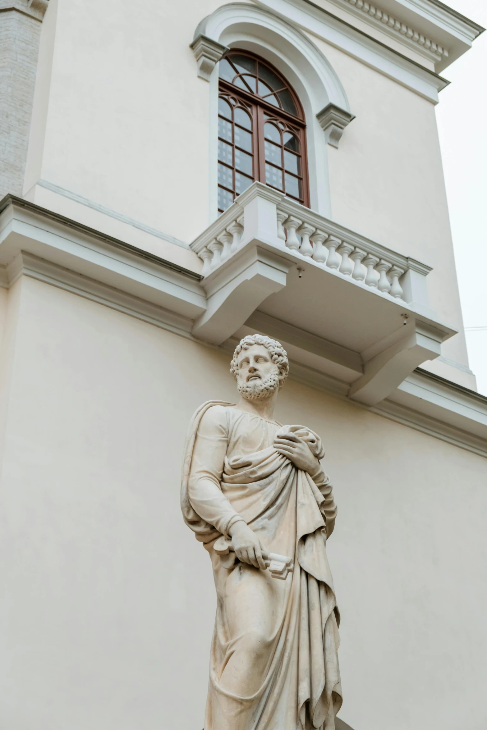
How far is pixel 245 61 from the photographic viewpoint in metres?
13.9

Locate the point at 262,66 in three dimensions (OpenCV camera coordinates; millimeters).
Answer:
(257, -3986, 14055)

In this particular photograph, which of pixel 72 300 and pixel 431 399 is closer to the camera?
pixel 72 300

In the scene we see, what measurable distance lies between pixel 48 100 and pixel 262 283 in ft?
10.0

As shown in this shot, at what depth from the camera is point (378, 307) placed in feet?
35.7

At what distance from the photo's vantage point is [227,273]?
1042 centimetres

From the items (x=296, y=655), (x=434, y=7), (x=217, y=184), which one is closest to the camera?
(x=296, y=655)

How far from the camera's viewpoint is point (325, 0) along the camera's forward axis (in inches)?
595

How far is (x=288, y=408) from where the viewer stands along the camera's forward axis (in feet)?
36.3

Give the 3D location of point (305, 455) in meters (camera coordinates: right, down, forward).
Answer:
(0.34, 0.50, 5.81)

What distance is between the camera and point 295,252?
10336mm

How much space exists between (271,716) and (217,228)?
6532 millimetres

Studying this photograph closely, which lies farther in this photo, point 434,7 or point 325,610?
point 434,7

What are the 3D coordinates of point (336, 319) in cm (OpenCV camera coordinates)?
(98, -48, 1112)

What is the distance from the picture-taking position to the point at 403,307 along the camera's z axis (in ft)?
35.5

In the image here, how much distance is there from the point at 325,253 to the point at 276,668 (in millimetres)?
6204

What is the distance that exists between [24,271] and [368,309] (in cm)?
352

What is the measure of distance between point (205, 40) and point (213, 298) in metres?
3.79

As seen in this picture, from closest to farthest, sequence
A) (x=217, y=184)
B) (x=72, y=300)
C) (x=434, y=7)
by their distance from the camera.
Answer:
(x=72, y=300)
(x=217, y=184)
(x=434, y=7)

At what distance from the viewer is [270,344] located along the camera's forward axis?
641cm

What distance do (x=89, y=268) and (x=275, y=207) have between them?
1.92 meters

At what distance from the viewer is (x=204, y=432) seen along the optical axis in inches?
232

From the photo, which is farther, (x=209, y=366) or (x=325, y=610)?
(x=209, y=366)
